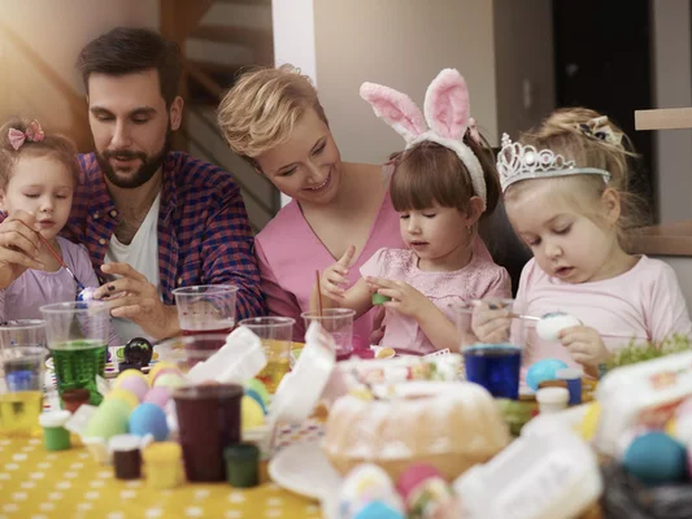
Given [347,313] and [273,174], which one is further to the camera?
[273,174]

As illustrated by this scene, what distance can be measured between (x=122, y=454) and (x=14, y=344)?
1.92ft

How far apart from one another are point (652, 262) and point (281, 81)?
1086mm

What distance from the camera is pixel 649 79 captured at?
546 cm

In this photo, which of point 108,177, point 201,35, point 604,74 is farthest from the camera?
point 604,74

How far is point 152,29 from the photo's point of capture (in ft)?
10.6

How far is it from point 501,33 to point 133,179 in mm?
2326

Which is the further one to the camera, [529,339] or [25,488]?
[529,339]

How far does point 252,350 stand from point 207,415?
289 millimetres

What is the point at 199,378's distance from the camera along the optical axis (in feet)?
4.32

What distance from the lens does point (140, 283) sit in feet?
7.15

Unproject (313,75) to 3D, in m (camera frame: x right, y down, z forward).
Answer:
(-0.11, -0.62, 3.09)

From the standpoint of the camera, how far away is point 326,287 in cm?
216

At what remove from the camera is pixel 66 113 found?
3052 mm

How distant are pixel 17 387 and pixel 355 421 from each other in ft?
2.07

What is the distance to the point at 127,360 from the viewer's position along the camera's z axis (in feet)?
5.86

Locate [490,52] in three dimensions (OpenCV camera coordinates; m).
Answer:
(0.66, -0.95, 4.23)

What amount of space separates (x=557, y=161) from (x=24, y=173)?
1423 millimetres

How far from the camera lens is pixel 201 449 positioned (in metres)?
1.07

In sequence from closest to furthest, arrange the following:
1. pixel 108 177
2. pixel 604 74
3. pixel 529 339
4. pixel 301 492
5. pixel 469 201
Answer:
pixel 301 492 < pixel 529 339 < pixel 469 201 < pixel 108 177 < pixel 604 74

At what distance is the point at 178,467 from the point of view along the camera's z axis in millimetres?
1077

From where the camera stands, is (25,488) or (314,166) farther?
(314,166)

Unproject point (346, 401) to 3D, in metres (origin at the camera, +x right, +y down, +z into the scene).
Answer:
(0.00, 0.16, 1.02)
